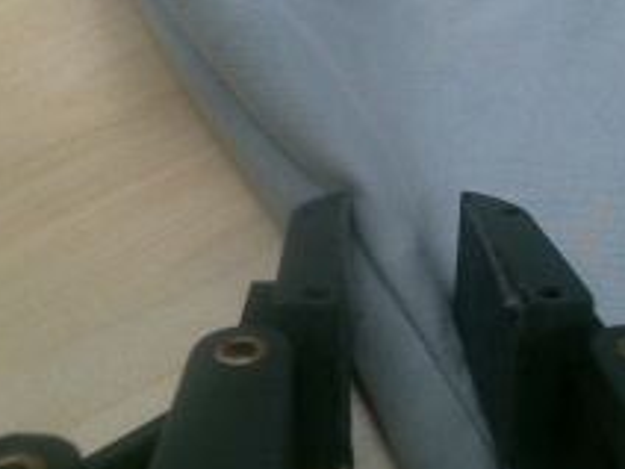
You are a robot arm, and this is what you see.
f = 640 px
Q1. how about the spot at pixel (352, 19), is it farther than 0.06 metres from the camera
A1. Yes.

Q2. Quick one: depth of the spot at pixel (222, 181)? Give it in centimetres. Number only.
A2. 12.0

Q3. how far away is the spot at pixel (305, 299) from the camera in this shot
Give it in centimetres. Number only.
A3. 7.4

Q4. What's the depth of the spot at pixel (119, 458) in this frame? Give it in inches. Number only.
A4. 2.6

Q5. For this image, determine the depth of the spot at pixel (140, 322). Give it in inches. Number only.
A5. 4.3

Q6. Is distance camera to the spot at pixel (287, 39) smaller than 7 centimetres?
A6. No.

